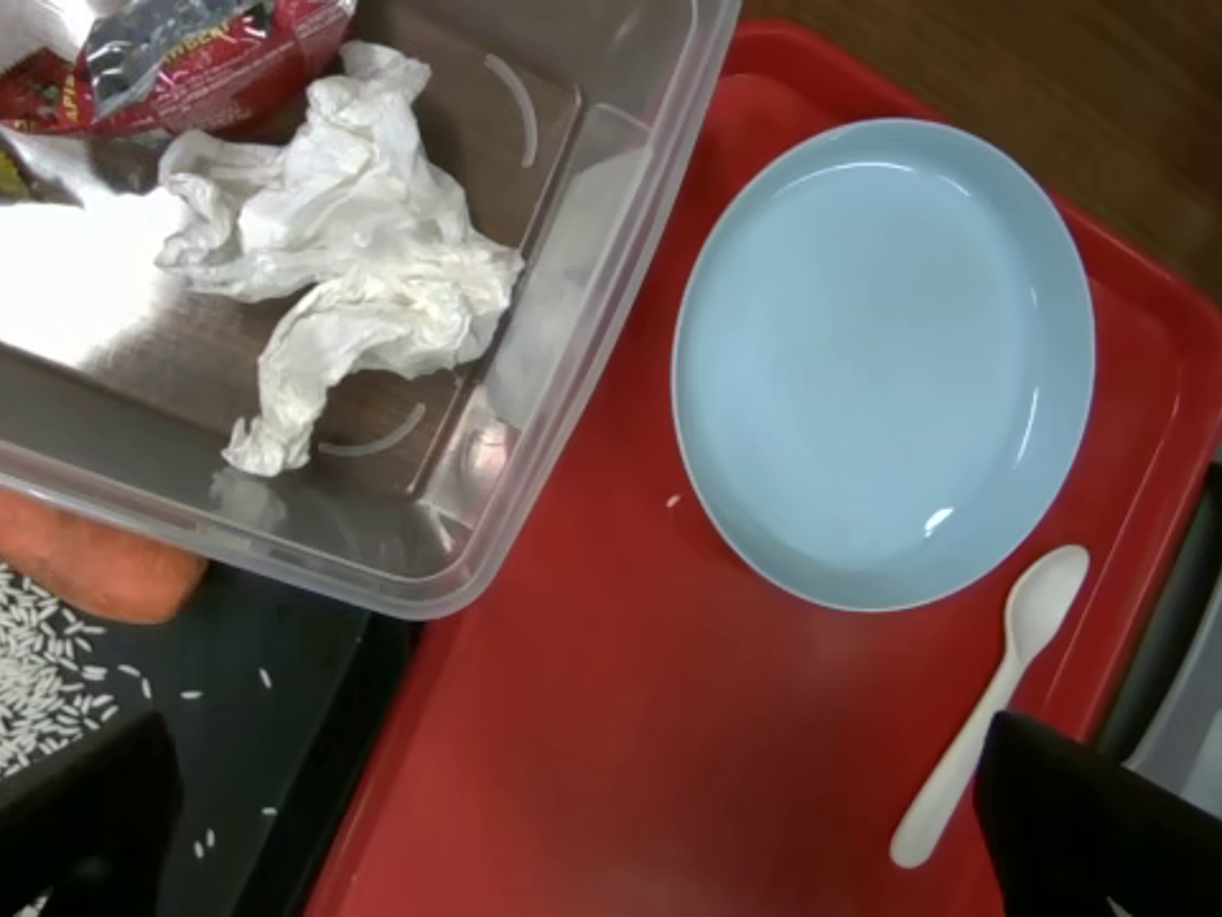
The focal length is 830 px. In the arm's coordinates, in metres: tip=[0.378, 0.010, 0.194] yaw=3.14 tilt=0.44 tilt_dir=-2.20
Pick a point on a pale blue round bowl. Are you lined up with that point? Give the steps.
Pale blue round bowl: pixel (884, 334)
Where the gripper would land: (461, 554)
Error right in the picture ≈ 0.181 m
Error up in the picture ≈ 0.059 m
Picture right, in the arm's axes = (cos(yaw), sin(yaw)) = (cos(3.14), sin(3.14)) = (-1.000, 0.002)
Picture up, in the arm's axes = (-sin(yaw), cos(yaw)) = (-0.002, -1.000)
Move = error right * picture right + error up * picture up = 0.181 * (-1.000, 0.002) + 0.059 * (-0.002, -1.000) = (-0.181, -0.059) m
Target = tip + move = (0.378, 0.010) + (-0.181, -0.059) = (0.197, -0.049) m
Length of the move = sqrt((-0.181)^2 + (-0.059)^2) = 0.190 m
Lined up (within 0.02 m)? 0.190 >= 0.02, so no
